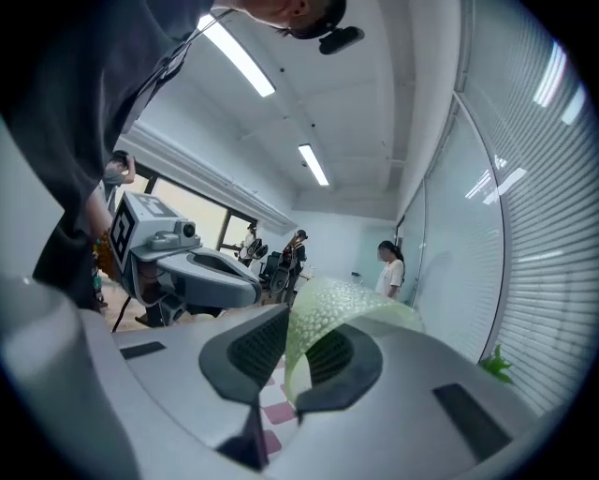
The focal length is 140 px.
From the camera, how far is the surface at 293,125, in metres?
about 2.078 m
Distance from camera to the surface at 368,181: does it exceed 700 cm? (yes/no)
no
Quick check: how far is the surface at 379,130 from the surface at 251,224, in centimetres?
about 357.9 cm
